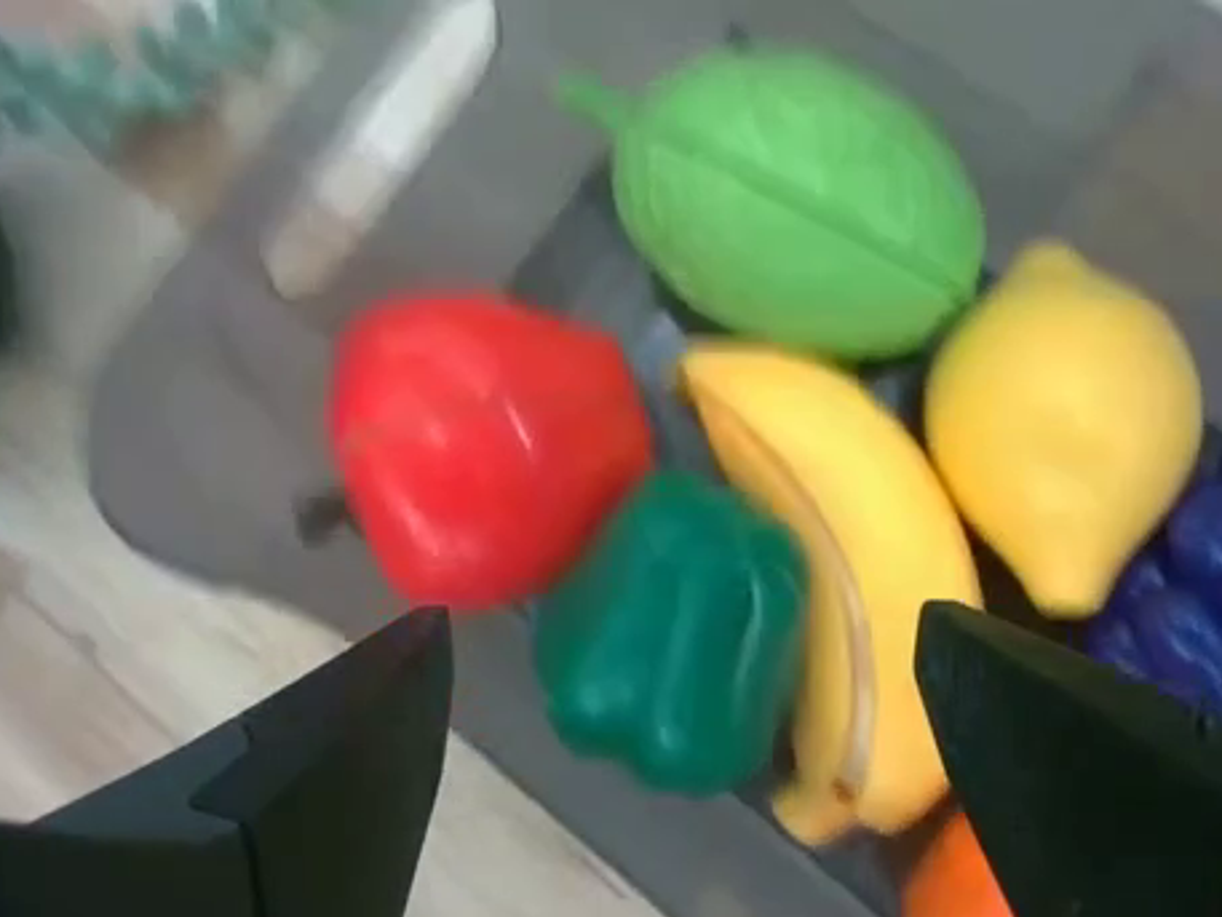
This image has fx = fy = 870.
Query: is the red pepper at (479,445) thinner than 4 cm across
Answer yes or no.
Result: No
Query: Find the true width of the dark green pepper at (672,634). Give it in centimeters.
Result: Approximately 4.2 cm.
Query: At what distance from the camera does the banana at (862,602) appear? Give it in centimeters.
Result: Around 14.7 cm.
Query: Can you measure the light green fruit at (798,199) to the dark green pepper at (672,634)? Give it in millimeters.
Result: About 74 mm, straight-line.
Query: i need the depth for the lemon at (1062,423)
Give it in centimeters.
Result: I'd say 13.9 cm.
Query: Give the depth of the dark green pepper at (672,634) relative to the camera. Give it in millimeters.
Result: Roughly 138 mm from the viewpoint.
